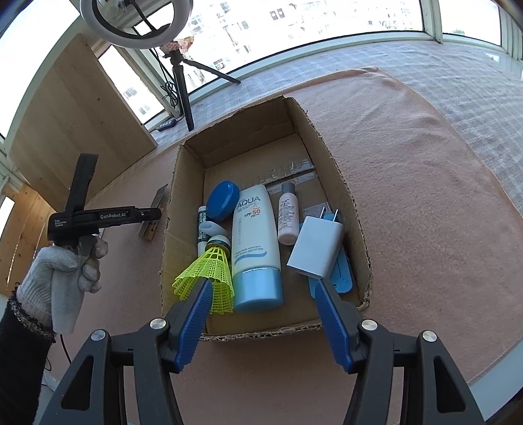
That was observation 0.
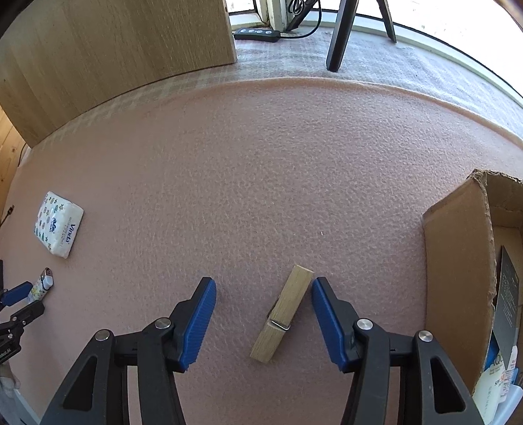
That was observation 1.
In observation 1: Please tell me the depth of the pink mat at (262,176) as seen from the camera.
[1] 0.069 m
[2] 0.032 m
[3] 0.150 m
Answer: 3
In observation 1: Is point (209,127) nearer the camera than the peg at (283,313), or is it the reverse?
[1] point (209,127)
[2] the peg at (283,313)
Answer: 2
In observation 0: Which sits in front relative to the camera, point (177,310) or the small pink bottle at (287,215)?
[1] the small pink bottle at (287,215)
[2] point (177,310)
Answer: 2
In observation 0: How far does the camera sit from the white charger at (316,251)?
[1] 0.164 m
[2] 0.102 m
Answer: 1
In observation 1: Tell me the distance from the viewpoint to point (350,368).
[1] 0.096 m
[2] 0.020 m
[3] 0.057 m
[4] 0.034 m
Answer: 3
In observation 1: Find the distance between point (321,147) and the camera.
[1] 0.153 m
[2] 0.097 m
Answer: 1
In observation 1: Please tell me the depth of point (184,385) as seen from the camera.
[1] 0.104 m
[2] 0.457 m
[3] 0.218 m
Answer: 1
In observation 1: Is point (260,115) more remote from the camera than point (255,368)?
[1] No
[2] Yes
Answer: 2
